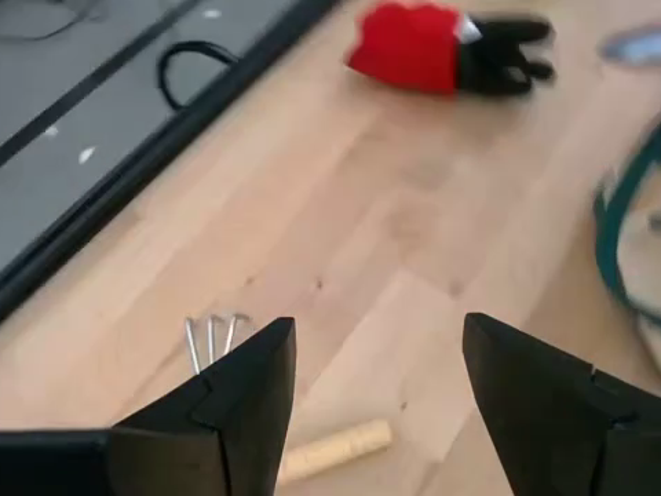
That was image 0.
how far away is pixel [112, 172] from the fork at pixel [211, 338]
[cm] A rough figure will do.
16
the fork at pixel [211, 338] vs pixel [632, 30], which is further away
pixel [632, 30]
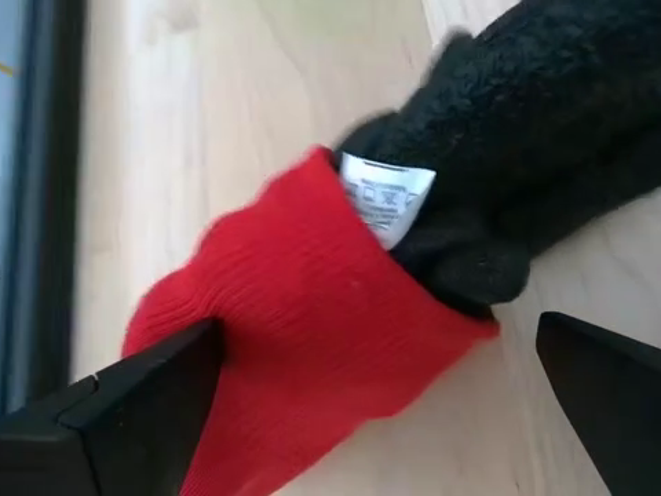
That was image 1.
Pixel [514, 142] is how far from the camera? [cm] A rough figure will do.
8
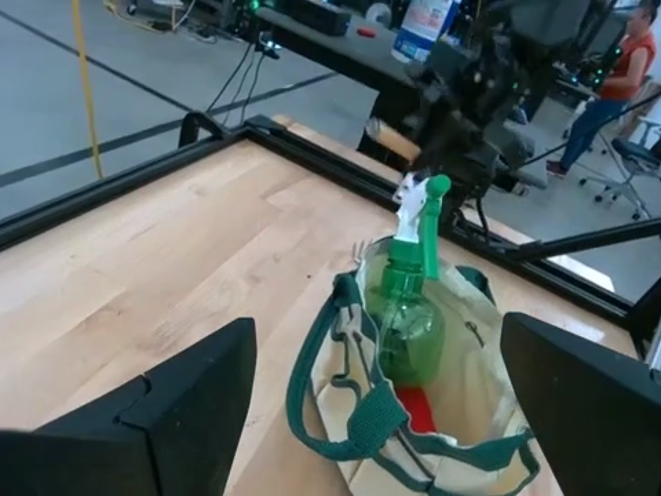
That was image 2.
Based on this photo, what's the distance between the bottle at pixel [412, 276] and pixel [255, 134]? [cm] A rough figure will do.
53
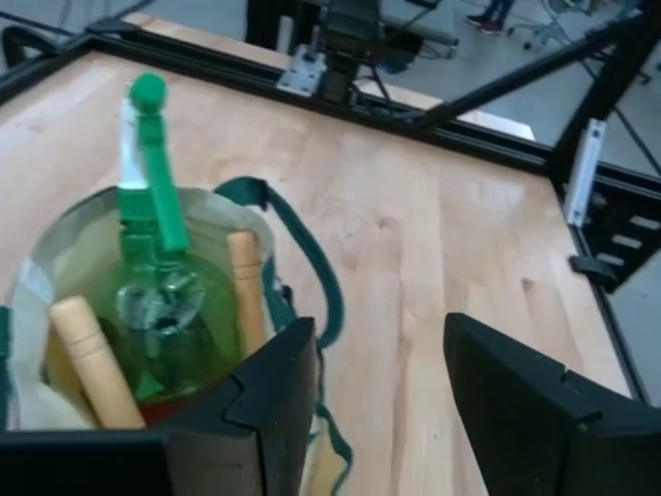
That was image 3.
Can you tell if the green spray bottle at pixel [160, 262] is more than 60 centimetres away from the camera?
No
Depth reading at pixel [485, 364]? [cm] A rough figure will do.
8
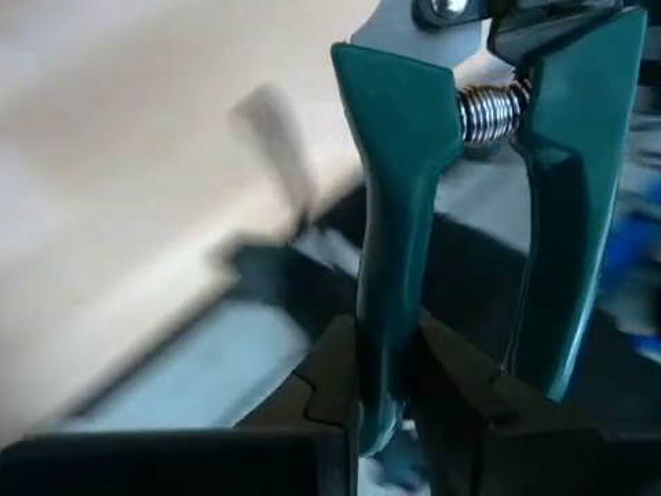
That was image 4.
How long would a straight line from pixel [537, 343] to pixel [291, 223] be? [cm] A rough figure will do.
19
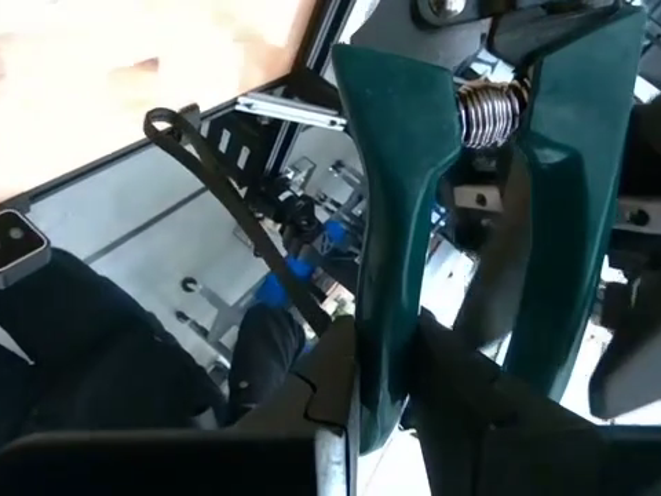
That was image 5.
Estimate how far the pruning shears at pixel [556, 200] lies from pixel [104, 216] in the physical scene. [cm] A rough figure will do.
223
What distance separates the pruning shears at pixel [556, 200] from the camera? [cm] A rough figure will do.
9
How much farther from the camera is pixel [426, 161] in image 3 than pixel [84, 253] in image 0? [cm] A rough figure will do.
30
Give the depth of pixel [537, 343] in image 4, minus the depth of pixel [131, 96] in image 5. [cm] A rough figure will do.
-30
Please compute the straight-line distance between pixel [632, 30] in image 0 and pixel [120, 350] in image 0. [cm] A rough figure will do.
53
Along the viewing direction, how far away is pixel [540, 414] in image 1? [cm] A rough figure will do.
11
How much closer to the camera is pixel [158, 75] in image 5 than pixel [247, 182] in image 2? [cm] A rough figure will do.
26
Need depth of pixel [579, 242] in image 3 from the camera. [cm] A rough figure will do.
58
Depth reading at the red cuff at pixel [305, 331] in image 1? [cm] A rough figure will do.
9
